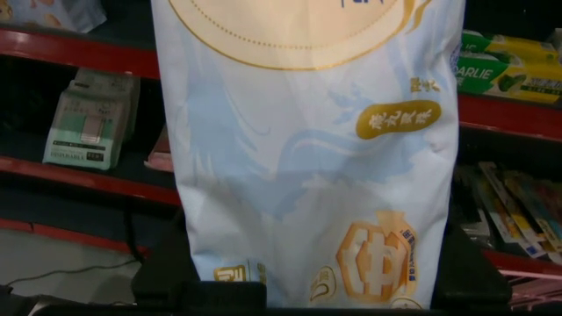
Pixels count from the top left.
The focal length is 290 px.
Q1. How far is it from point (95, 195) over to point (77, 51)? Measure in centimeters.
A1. 88.2 cm

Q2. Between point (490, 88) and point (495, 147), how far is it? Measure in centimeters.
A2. 48.9 cm

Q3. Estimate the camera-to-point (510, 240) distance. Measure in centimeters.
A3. 65.2 cm

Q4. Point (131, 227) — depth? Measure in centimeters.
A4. 104.9 cm

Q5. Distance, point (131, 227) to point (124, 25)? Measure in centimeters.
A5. 82.5 cm

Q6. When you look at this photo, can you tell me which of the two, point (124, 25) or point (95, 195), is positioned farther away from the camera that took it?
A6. point (95, 195)

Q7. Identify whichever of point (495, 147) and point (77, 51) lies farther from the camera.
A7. point (495, 147)

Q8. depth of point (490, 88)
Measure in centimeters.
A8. 35.8 cm

